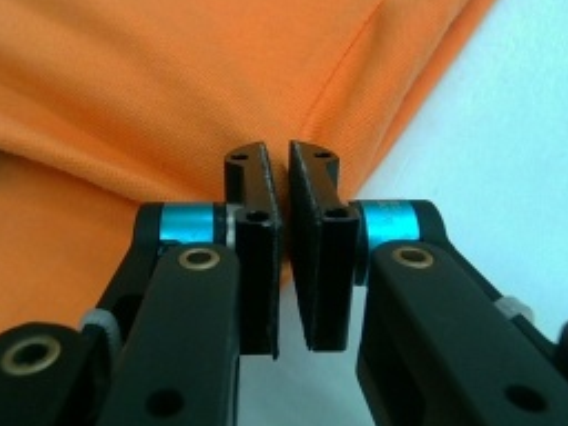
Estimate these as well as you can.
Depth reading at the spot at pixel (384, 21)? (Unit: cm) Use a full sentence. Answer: The distance from the camera to the spot at pixel (384, 21) is 15.7 centimeters.
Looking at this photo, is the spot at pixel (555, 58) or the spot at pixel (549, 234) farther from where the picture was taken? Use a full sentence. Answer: Between the spot at pixel (555, 58) and the spot at pixel (549, 234), the one lying at greater depth is the spot at pixel (555, 58).
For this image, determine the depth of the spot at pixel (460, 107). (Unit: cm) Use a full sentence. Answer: From the viewpoint of this photo, the spot at pixel (460, 107) is 15.2 centimeters away.
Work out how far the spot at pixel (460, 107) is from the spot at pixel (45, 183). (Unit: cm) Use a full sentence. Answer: The estimated distance from the spot at pixel (45, 183) to the spot at pixel (460, 107) is 13.4 centimeters.
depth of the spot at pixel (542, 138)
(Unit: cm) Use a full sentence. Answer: The range from the camera to the spot at pixel (542, 138) is 14.3 centimeters.
